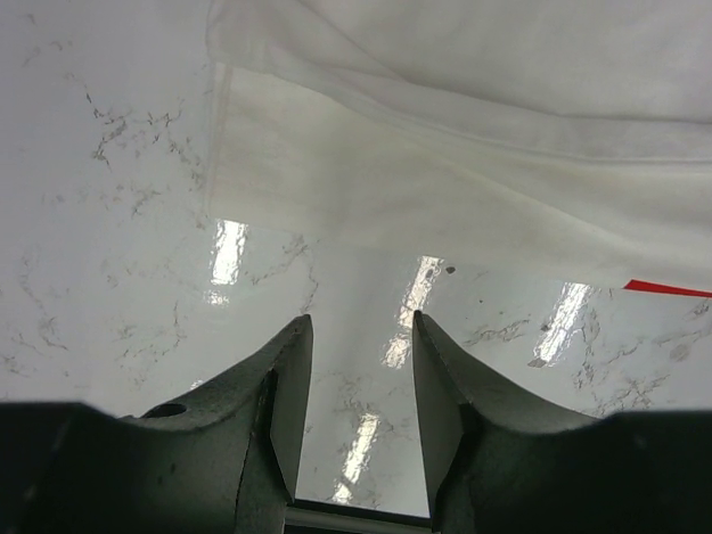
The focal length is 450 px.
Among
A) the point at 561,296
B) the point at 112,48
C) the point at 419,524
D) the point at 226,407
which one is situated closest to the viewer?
the point at 226,407

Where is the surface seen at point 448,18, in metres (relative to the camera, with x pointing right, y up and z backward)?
(0.041, 0.111, -0.198)

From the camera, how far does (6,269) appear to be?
0.23 meters

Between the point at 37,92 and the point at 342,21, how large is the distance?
0.14 m

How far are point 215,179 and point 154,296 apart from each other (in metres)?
0.07

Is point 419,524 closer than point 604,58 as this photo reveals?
No

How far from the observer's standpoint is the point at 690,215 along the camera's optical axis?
23.8cm

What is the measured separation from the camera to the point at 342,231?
232mm

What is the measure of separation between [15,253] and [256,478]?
222mm

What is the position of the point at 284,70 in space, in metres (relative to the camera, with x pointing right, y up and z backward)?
(-0.032, 0.089, -0.202)

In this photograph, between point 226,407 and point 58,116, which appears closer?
point 226,407

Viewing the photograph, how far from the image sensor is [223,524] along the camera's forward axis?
0.07 meters

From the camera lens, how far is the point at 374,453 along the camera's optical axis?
0.29 meters

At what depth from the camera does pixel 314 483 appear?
294mm

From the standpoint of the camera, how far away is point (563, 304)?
10.03 inches

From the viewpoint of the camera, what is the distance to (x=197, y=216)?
0.737ft

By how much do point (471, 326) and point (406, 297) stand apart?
4.3cm

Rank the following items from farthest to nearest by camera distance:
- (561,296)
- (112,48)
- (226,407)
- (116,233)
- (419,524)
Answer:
(419,524) > (561,296) > (116,233) > (112,48) > (226,407)

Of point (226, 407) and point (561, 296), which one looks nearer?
point (226, 407)

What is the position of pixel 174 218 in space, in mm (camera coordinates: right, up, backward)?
(-90, 24, -224)

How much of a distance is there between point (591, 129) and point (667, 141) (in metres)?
0.04

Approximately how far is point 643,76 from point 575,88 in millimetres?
33

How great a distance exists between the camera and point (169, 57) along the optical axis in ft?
0.65
